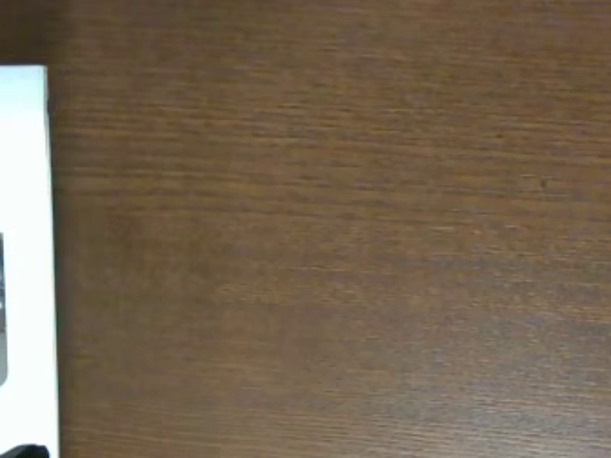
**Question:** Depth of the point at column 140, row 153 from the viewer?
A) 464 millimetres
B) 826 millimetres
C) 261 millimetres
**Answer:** C)

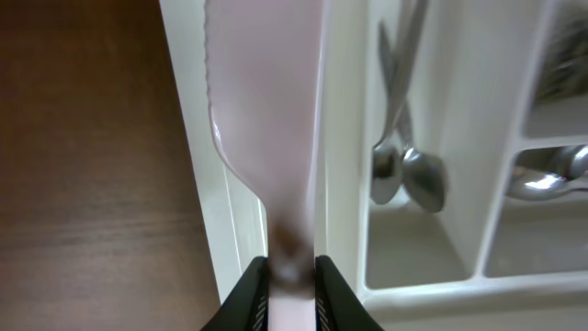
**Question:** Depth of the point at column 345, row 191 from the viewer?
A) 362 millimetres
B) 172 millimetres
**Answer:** B)

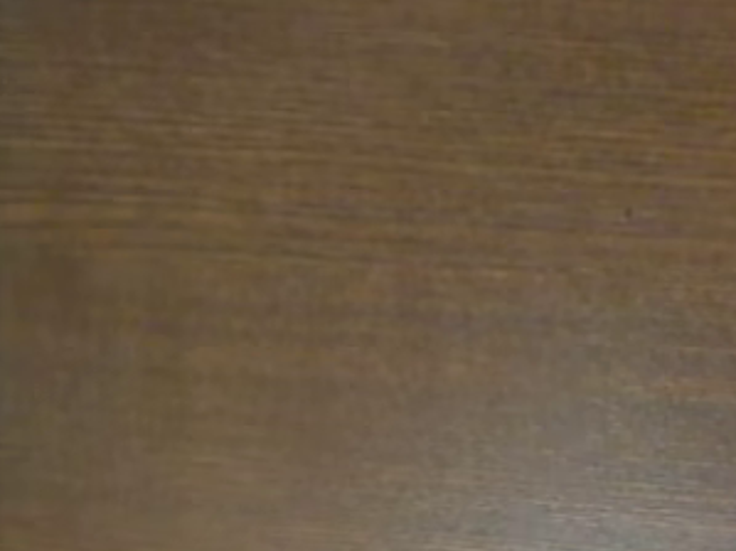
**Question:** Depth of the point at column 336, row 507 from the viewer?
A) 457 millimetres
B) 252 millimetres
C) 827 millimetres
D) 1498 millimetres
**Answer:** B)

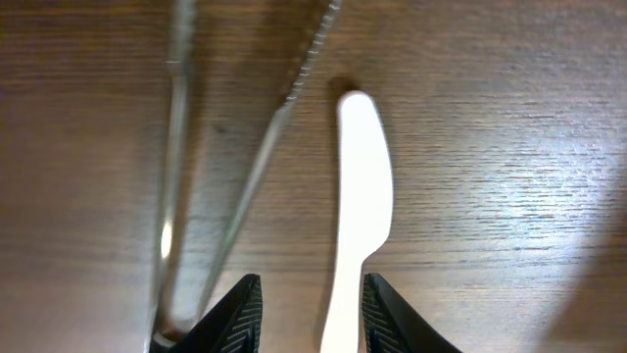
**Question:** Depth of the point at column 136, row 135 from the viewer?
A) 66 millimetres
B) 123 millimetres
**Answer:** B)

